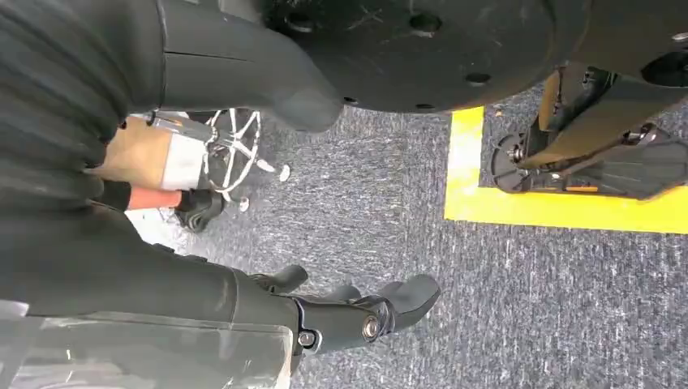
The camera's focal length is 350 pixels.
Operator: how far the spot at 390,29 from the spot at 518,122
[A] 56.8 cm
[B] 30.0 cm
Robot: [A]
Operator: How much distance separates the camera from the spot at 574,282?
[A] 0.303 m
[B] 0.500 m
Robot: [B]
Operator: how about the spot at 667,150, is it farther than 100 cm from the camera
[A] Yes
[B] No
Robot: [B]
